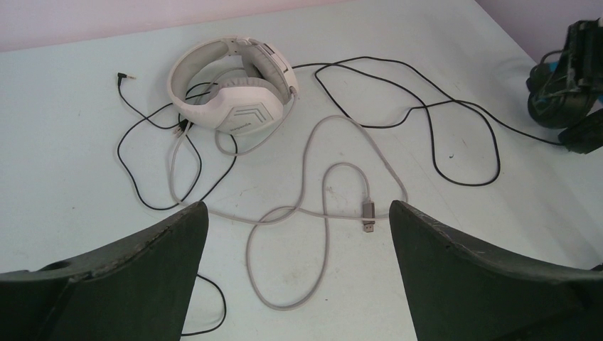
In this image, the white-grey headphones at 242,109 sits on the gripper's left.
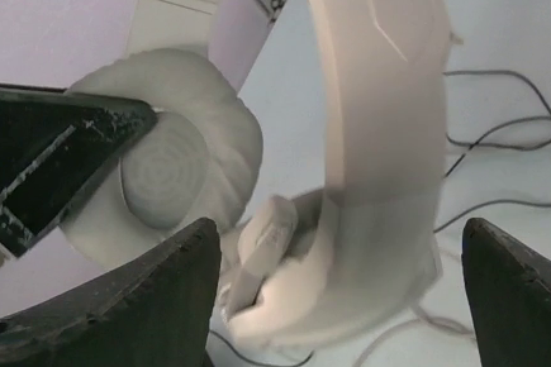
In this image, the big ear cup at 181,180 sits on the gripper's left.
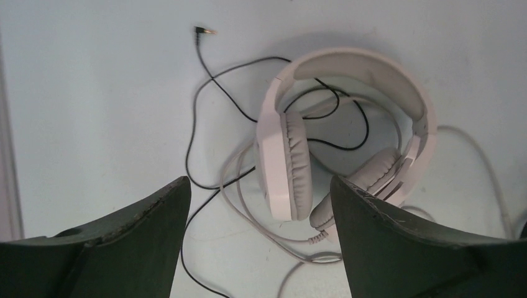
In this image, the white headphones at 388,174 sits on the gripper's right.
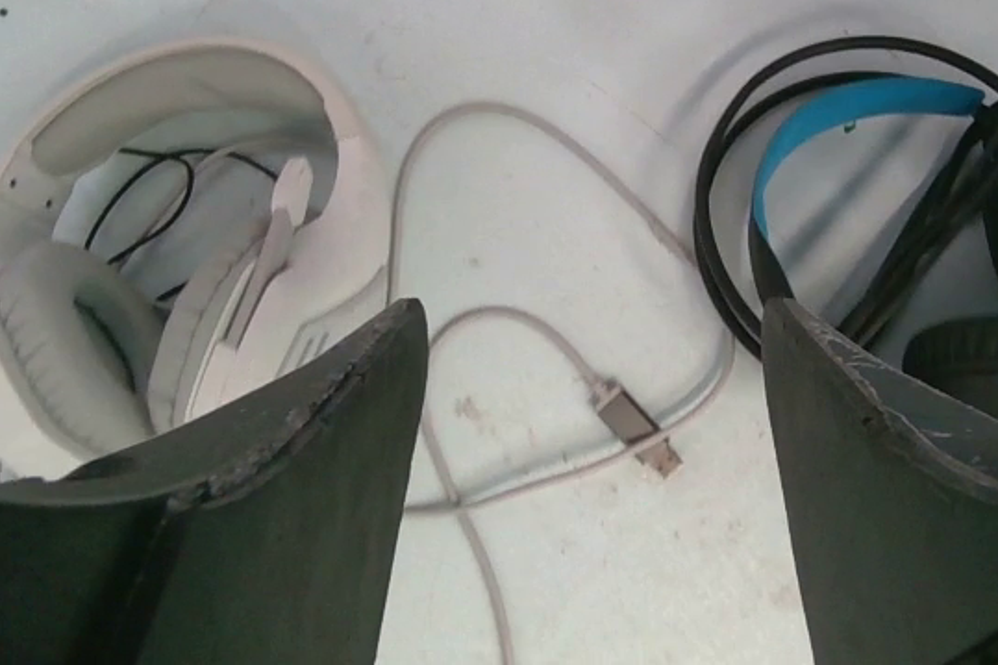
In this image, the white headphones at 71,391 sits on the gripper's left.
